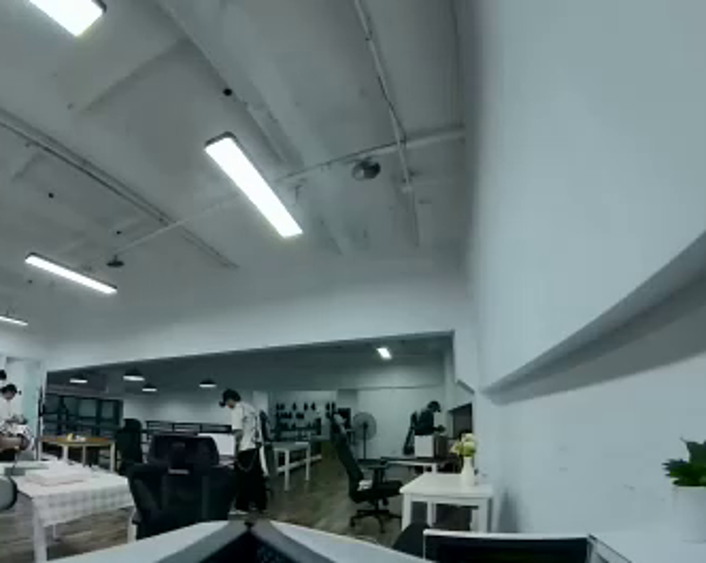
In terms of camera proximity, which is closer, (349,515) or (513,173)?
(513,173)

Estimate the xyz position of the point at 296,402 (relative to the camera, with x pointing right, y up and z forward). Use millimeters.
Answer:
(-806, -1829, 4622)

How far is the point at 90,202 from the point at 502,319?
13.361 ft

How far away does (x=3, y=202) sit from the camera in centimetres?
243.4

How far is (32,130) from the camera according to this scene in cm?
183.1

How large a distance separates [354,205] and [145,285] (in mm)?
3587

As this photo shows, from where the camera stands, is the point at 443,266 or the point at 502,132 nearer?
the point at 502,132

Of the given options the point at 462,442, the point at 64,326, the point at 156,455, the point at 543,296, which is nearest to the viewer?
the point at 156,455

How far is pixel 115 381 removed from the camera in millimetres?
4232

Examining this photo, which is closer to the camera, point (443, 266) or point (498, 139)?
point (498, 139)

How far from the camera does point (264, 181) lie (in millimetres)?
2260

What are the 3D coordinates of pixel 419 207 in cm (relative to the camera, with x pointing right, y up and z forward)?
(62.9, 69.5, 318.3)

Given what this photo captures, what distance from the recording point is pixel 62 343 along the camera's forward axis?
411.7cm

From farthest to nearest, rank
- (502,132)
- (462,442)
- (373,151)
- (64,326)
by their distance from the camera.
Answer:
(64,326)
(373,151)
(462,442)
(502,132)

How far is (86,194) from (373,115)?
2968 mm

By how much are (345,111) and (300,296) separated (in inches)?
85.53

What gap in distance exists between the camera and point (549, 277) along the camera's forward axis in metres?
1.275

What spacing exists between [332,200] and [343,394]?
2.993 m

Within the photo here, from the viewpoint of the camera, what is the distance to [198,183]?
9.632 ft

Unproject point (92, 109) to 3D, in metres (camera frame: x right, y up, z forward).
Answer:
(-1.858, 1.495, 1.949)

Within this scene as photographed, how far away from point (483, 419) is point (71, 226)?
5189 millimetres

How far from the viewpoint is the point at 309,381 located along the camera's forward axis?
4817 mm

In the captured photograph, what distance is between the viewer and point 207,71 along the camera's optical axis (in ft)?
6.504
